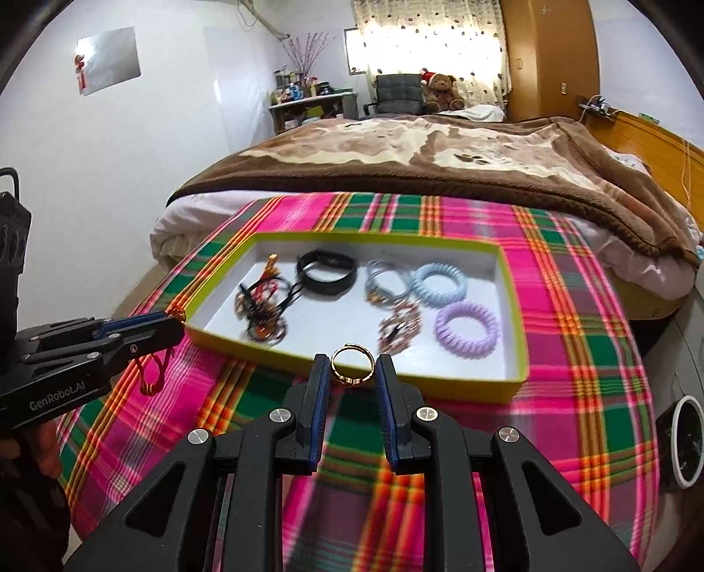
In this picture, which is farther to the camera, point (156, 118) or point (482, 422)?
point (156, 118)

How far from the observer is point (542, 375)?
0.16 meters

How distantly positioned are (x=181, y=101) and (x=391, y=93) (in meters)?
1.74

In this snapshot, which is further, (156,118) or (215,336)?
(156,118)

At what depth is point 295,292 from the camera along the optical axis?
256 millimetres

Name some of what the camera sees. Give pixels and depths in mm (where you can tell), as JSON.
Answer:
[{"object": "shallow tray", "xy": [484, 364], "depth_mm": 180}, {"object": "black band", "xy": [325, 273]}, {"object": "plaid cloth", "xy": [585, 352]}, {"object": "blue coil tie", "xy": [440, 276]}, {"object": "gold ring", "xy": [352, 366]}, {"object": "purple coil tie", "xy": [467, 328]}]

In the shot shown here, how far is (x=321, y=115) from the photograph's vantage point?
2137 millimetres

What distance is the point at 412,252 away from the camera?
0.27 m

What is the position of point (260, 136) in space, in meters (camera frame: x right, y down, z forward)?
(-0.780, -1.392, 1.981)

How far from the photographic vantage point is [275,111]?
2033 mm

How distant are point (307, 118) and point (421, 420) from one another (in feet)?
8.97

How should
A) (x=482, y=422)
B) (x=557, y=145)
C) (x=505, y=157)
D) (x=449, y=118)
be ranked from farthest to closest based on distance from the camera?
(x=449, y=118)
(x=557, y=145)
(x=505, y=157)
(x=482, y=422)

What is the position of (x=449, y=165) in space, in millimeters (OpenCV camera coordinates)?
(294, -383, 695)

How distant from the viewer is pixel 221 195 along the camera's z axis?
62.1 cm

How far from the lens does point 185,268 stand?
1.090ft

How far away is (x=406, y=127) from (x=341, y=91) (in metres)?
1.42

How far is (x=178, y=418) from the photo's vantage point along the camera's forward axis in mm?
173

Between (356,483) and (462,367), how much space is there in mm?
110
